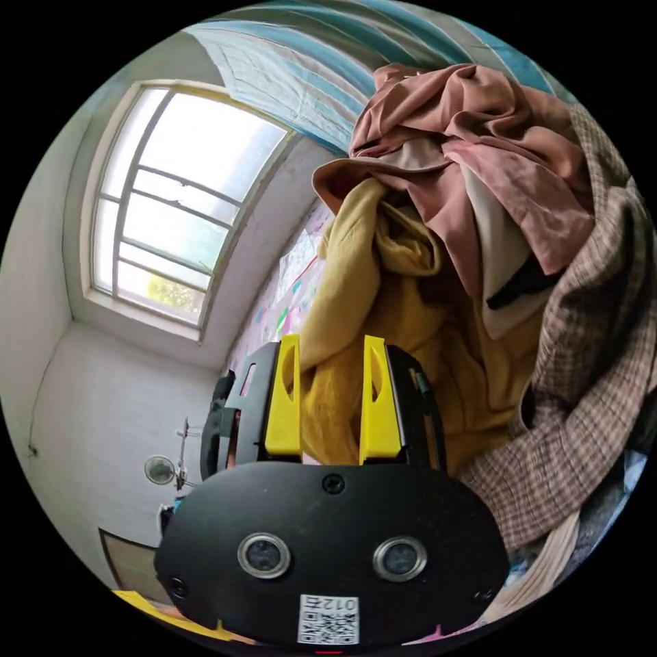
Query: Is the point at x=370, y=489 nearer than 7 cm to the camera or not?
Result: yep
